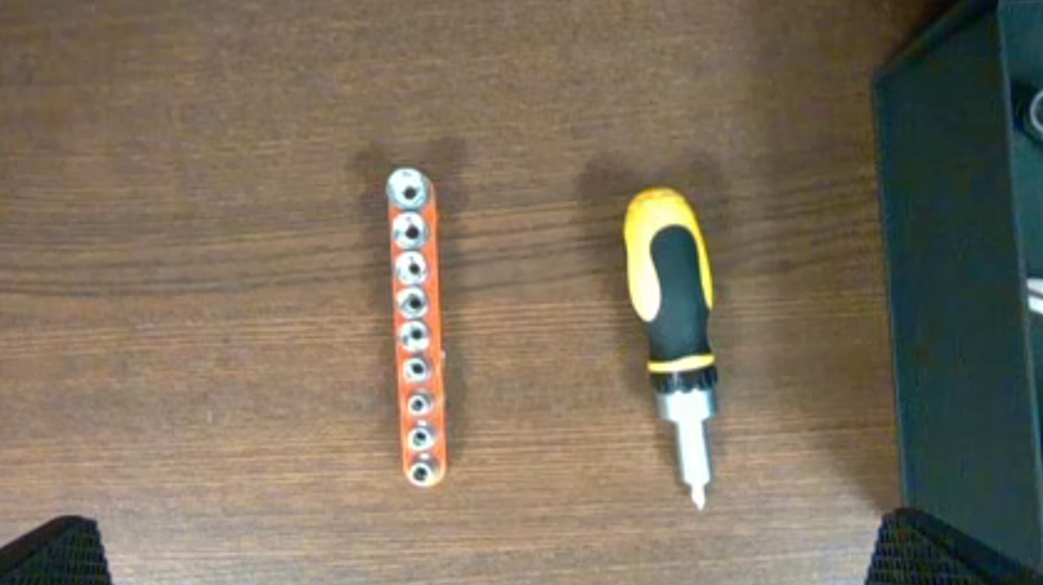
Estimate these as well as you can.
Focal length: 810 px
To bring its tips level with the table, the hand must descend 22 cm.
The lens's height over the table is 32 cm.
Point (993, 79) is 8 cm above the table.
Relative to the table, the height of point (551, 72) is 0 cm.
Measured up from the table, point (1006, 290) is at 7 cm.
